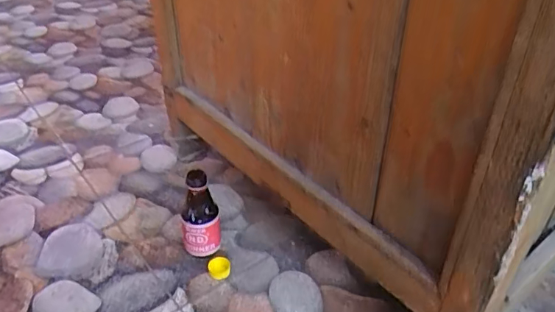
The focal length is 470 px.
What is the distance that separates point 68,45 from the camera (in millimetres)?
1458

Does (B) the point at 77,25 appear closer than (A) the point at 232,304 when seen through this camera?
No

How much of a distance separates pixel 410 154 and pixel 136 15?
173.6 centimetres

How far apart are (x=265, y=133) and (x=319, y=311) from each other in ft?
0.854

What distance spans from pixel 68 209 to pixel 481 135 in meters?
0.686

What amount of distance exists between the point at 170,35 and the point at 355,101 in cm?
38.8

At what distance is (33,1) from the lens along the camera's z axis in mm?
1969

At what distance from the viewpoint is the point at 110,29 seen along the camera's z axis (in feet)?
5.458

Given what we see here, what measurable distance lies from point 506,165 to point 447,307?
176mm

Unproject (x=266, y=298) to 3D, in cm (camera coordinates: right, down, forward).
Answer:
(-1.4, 19.2, 63.4)

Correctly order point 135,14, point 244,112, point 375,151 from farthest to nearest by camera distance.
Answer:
point 135,14 → point 244,112 → point 375,151

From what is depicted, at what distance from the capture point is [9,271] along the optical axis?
68.6 centimetres

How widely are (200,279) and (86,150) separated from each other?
44.5 centimetres

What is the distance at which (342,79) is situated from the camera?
2.012ft

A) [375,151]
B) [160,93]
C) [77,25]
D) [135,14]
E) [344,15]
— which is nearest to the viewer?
[375,151]

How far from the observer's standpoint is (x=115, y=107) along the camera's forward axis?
1.151 m

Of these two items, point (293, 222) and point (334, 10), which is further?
point (293, 222)

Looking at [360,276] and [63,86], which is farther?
[63,86]

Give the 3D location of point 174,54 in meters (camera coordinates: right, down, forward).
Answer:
(-0.185, -0.181, 0.839)

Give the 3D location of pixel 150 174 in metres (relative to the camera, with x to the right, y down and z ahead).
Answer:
(-0.240, 0.036, 0.889)

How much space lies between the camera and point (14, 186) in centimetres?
86.3

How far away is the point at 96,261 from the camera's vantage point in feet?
2.303

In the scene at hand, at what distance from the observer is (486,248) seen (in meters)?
0.391
